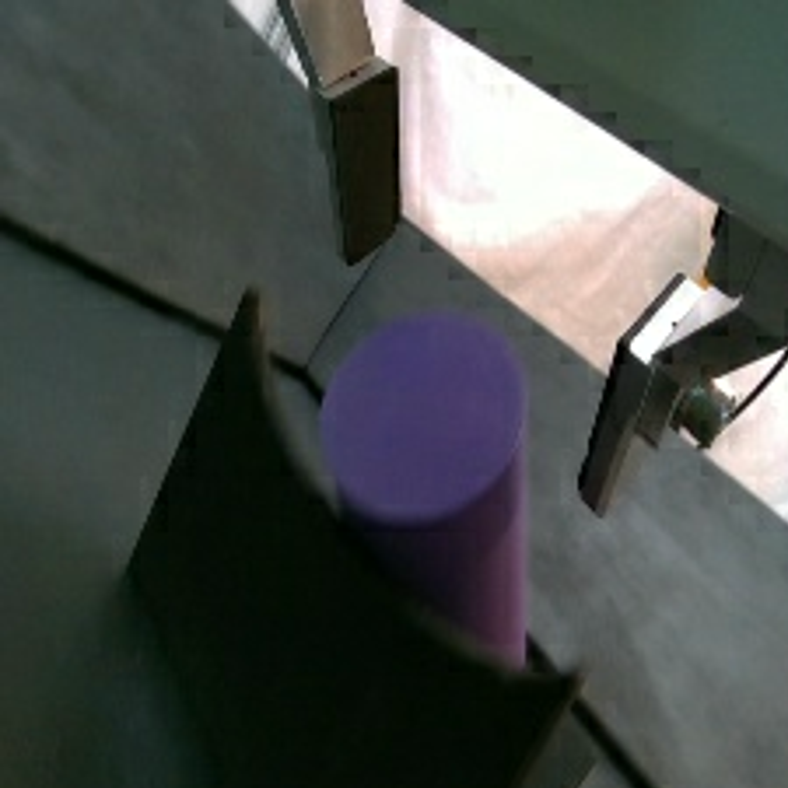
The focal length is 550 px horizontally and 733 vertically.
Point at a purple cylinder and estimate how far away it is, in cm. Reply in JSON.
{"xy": [425, 425], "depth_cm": 12.6}
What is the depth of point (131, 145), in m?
0.34
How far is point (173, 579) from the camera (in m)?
0.16
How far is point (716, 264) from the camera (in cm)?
9.2
